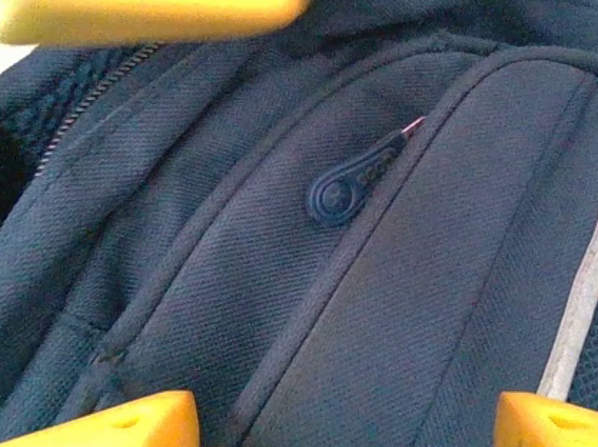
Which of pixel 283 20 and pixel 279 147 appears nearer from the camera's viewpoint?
pixel 283 20

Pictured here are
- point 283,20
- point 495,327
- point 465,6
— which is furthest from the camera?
point 465,6

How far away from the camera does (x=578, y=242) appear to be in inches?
5.03

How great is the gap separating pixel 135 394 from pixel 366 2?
113mm

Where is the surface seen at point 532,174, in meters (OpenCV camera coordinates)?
(0.057, -0.012, 0.133)

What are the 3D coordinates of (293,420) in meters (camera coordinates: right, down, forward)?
(-0.001, 0.037, 0.106)

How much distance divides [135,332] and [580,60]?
0.128 meters

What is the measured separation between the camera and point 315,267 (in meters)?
0.129

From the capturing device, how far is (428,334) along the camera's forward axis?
0.117m

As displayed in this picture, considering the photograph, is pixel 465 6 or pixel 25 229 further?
pixel 465 6

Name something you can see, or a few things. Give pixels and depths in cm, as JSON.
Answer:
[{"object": "bag", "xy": [461, 290], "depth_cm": 12.2}]

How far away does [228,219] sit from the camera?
128 mm

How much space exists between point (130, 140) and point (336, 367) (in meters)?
0.068

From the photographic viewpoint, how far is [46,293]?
0.125 m

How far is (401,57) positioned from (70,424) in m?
0.122

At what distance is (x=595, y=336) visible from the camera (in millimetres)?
122

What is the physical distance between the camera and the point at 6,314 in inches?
4.72

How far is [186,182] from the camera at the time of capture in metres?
0.138
